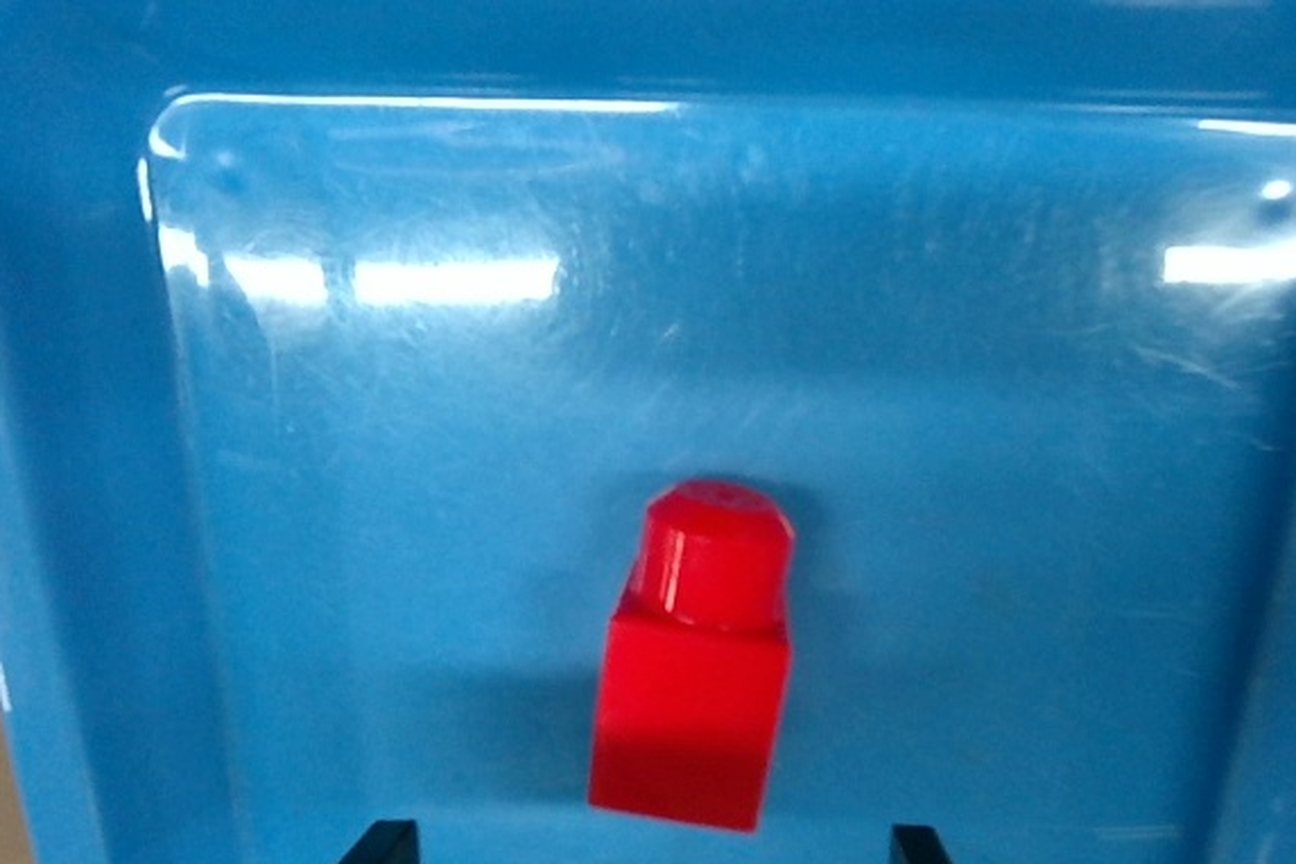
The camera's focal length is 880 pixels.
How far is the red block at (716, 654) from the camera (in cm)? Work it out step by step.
Real size ≈ 3.0 cm
Endpoints: (607, 635), (789, 667)
Size in the image = sqrt((789 - 607)^2 + (667 - 635)^2) = 185 px
Distance from the camera = focal length * real size / size in the image = 880 * 3.0 / 185 = 14.3 cm
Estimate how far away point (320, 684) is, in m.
0.182
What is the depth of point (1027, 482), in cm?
16.4
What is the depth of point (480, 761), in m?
0.186
